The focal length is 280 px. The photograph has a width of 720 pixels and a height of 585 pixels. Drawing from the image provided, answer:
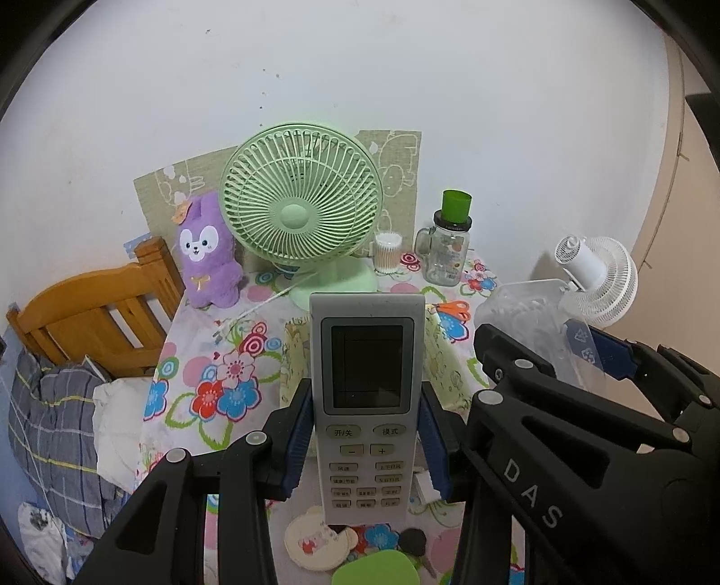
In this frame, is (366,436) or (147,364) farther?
(147,364)

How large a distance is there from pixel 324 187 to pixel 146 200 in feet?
1.43

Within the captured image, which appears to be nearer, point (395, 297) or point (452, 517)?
point (395, 297)

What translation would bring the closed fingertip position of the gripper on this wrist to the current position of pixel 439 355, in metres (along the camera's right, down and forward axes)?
(0.093, 0.015, 0.196)

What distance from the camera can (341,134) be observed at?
259mm

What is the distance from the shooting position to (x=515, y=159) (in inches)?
19.91

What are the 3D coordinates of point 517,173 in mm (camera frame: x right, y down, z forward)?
(374, -342, 532)

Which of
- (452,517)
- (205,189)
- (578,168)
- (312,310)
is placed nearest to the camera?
(312,310)

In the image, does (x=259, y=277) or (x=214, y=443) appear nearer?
(x=214, y=443)

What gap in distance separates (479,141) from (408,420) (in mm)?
597

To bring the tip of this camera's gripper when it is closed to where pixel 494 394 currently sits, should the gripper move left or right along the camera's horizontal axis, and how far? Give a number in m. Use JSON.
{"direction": "right", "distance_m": 0.037}

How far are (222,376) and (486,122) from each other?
701 millimetres

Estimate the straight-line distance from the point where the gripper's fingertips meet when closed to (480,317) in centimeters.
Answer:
7.2

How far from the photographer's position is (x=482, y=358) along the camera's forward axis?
12.1cm

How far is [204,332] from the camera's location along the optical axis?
45.8cm

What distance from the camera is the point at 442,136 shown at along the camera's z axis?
0.46m

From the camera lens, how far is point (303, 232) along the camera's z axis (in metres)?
0.33

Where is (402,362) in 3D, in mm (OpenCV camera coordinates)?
(15, 18, 104)

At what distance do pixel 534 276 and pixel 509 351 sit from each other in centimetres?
86.8

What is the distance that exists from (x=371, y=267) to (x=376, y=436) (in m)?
0.50

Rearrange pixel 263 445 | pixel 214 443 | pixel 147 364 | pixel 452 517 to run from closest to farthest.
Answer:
pixel 263 445, pixel 452 517, pixel 214 443, pixel 147 364

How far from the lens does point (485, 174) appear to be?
0.53m

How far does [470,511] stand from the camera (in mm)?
53

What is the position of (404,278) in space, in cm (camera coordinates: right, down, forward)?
(8.4, -7.3, 55.7)

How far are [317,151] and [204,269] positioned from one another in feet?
1.05

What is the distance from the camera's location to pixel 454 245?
18.50 inches

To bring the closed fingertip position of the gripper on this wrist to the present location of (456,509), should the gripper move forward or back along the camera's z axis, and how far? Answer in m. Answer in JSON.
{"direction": "forward", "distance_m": 0.123}
